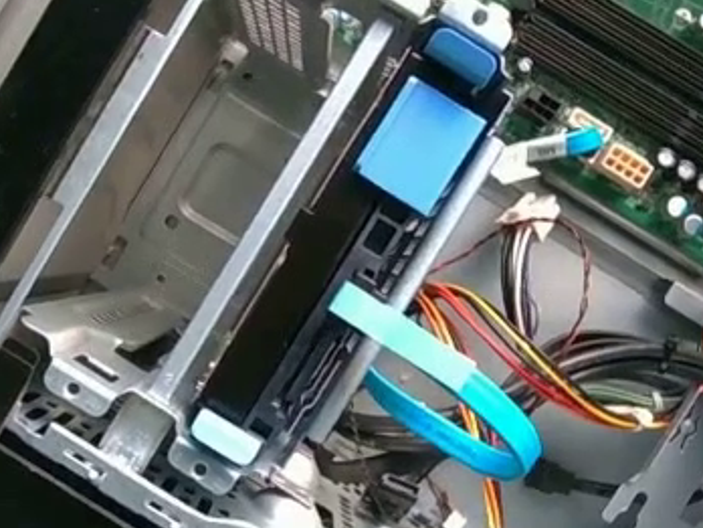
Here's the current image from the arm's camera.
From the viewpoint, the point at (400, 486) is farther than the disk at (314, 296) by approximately 8 centimeters.
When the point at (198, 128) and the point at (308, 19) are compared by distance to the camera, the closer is the point at (308, 19).
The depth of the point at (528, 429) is 19 centimeters.
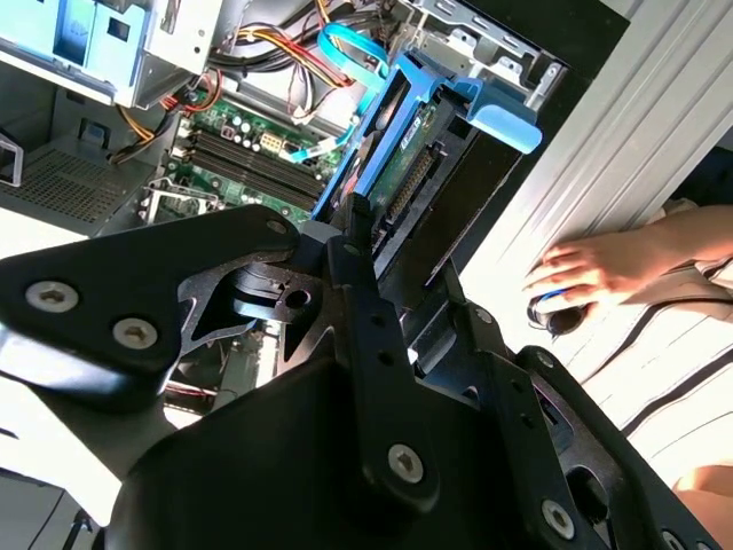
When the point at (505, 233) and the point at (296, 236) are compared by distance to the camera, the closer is the point at (296, 236).
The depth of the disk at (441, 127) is 13 centimeters.
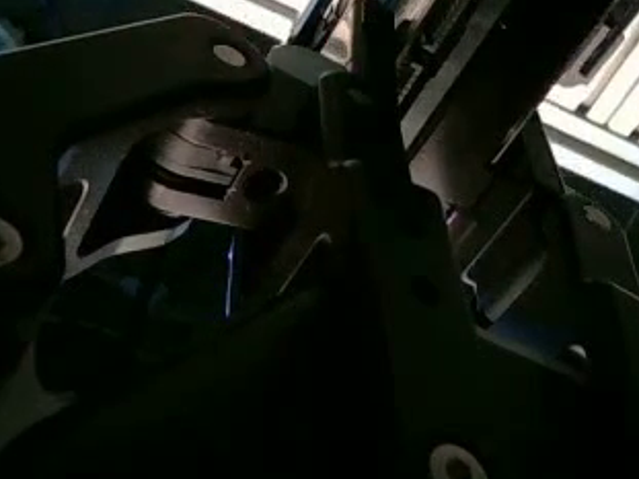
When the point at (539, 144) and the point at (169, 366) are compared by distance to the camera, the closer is the point at (169, 366).
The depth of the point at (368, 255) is 9 centimeters.
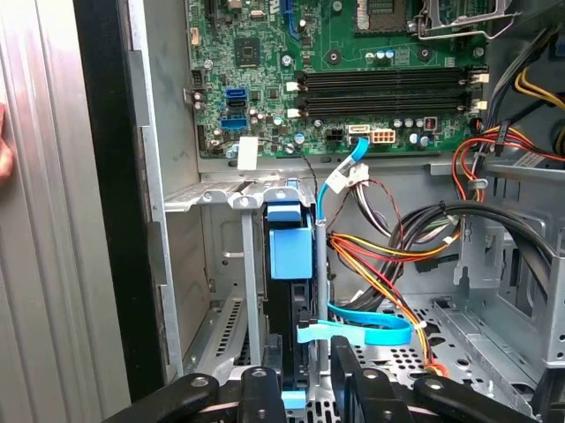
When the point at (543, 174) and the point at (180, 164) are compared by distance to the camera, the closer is the point at (543, 174).
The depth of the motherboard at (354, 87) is 29 centimeters.
